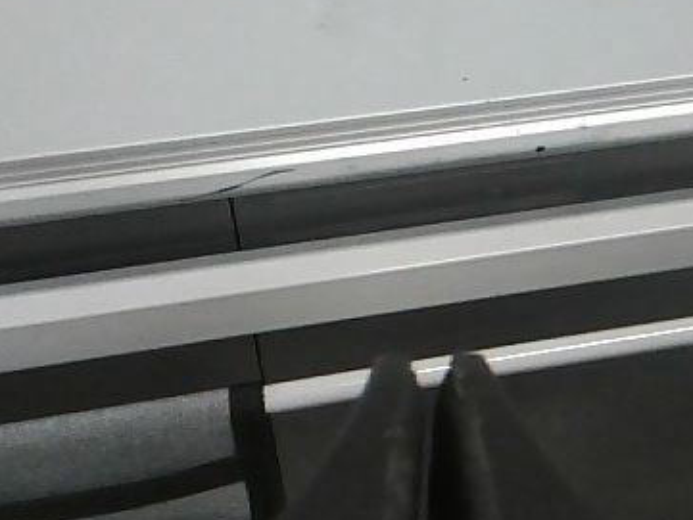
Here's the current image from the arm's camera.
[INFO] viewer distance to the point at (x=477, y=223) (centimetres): 30.3
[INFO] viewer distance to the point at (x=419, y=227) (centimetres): 30.1
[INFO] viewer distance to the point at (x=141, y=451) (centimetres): 34.2
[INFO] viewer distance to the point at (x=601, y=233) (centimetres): 30.2
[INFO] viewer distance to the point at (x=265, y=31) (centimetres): 24.5
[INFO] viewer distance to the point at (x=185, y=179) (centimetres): 26.7
